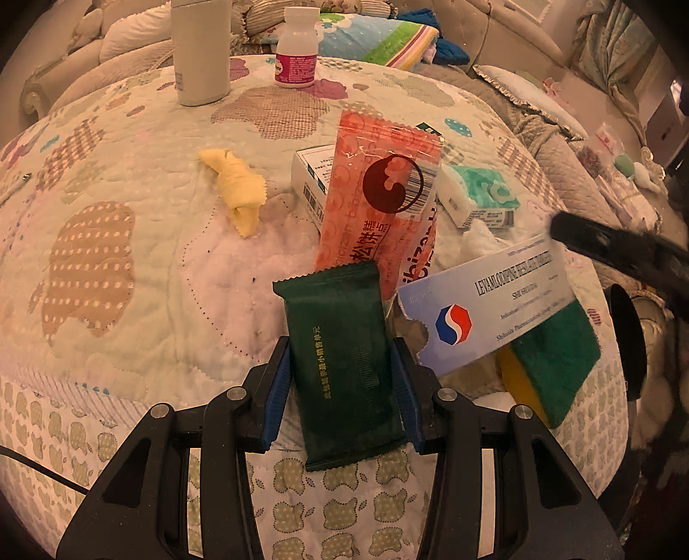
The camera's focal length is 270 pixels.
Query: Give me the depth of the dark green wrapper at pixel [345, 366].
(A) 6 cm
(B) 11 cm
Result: B
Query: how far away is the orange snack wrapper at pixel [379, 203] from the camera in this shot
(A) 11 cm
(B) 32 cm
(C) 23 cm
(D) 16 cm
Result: A
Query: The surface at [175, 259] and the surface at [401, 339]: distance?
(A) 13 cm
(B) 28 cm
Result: A
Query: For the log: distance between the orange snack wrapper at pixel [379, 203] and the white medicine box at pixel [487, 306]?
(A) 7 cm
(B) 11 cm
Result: A
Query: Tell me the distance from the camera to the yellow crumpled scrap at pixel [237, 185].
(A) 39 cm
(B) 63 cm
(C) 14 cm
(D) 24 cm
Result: C
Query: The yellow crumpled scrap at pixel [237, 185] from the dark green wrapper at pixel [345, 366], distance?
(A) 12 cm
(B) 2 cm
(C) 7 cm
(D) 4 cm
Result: A
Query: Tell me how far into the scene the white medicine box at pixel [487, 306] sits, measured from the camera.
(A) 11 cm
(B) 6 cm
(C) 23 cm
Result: A
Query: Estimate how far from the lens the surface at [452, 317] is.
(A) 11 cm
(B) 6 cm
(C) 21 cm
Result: A
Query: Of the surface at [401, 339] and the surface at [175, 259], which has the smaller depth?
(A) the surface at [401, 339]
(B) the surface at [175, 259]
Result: A
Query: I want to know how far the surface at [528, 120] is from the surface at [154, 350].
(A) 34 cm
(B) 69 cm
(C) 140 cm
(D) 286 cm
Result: C
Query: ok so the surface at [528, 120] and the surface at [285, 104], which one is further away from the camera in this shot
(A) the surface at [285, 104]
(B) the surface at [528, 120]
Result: B
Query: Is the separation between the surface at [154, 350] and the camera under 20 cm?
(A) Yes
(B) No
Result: A
